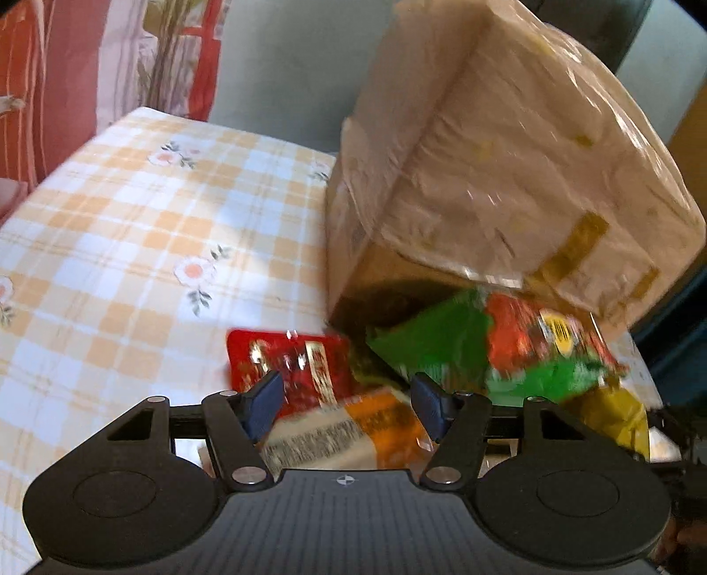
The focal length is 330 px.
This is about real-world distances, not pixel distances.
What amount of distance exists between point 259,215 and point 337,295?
0.128 metres

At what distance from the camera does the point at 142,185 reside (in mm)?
254

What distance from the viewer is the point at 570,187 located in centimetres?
13.3

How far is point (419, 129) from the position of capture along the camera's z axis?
0.420 feet

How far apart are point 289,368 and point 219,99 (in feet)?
3.531

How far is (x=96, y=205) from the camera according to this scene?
0.220m

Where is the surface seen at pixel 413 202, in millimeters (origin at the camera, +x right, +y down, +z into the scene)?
(32, -46, 148)

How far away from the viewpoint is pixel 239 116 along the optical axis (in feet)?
3.320

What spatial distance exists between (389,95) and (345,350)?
0.166 meters

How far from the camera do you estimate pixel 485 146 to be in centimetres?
12.3

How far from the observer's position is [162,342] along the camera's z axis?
0.178m

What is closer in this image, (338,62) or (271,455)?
(271,455)

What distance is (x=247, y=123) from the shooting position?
3.473 ft

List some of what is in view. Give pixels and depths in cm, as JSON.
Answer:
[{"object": "green chip bag", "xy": [442, 350], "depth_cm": 16.6}, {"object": "red packet", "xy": [287, 358], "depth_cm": 19.1}, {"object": "crinkled yellow chip bag", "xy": [610, 412], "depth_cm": 16.6}, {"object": "checked floral tablecloth", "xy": [133, 221], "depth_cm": 22.5}, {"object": "taped cardboard box", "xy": [486, 155], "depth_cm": 12.7}, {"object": "orange-and-white packet", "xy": [354, 429], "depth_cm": 15.0}]

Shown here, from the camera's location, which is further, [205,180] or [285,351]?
[205,180]

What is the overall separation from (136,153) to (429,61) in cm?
31.9

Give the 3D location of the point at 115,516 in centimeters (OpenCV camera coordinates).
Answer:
(-4.2, 3.9, 3.9)

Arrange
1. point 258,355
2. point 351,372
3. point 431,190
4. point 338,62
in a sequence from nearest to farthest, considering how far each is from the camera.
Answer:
point 431,190, point 258,355, point 351,372, point 338,62
